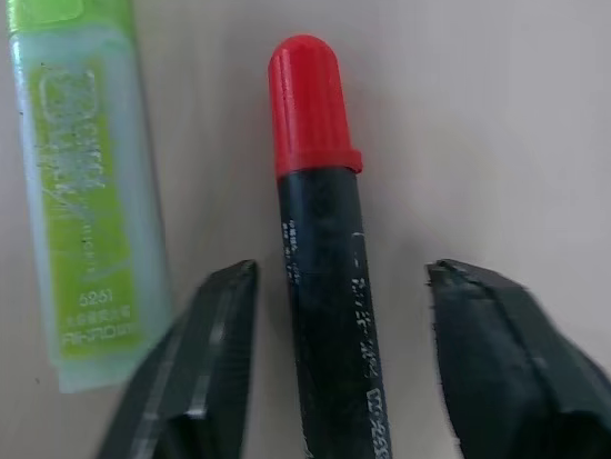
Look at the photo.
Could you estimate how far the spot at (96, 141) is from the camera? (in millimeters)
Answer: 91 millimeters
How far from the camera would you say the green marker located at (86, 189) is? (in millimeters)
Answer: 89 millimeters
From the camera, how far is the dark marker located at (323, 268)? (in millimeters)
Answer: 93 millimeters
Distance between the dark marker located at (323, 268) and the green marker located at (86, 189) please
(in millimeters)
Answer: 52 millimeters
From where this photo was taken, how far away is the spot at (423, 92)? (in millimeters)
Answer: 111 millimeters
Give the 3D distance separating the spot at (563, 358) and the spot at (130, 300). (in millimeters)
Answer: 77 millimeters
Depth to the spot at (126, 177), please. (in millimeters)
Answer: 91 millimeters
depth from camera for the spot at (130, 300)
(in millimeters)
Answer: 88 millimeters
